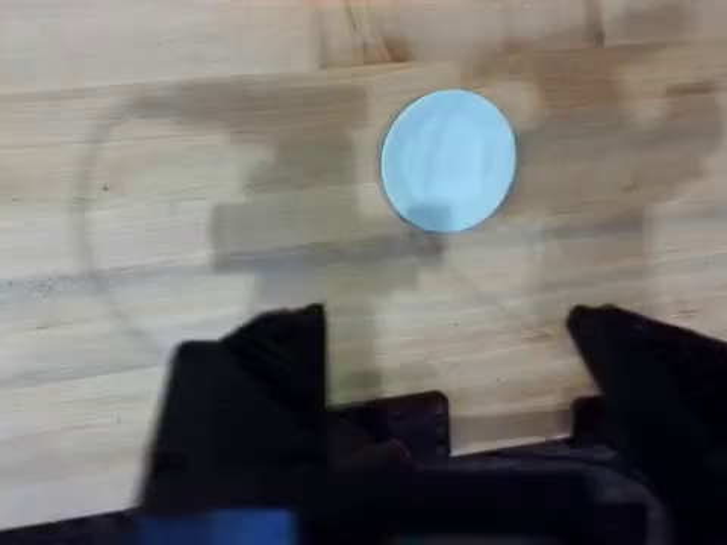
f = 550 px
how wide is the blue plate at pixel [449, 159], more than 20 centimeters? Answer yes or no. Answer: no
